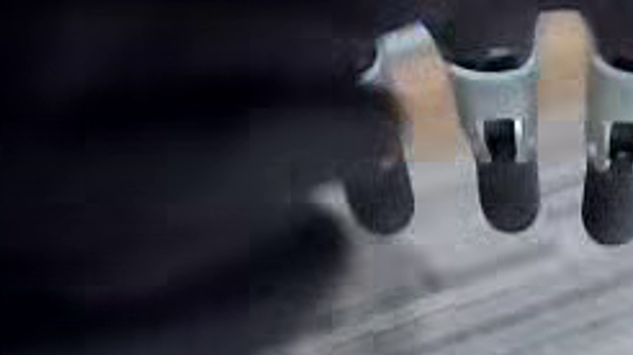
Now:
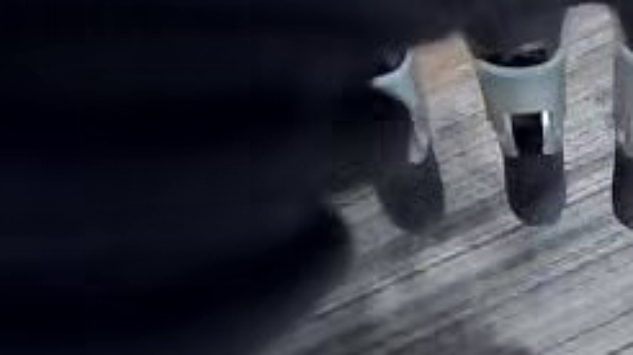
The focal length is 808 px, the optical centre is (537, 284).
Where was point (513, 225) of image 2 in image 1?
[448, 306]
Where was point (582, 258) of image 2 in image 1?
[514, 344]
